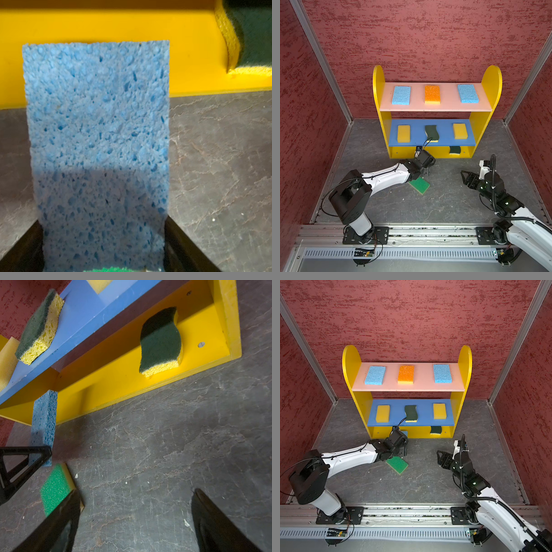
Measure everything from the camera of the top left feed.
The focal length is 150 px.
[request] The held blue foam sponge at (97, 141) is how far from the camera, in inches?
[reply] 3.0 inches
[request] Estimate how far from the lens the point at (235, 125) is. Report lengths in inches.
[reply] 9.0 inches
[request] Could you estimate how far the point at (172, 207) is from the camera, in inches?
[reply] 7.3 inches
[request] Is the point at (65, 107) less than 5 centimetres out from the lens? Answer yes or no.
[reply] No
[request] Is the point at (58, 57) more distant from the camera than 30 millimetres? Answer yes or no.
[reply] Yes
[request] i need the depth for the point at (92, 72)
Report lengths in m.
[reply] 0.074 metres
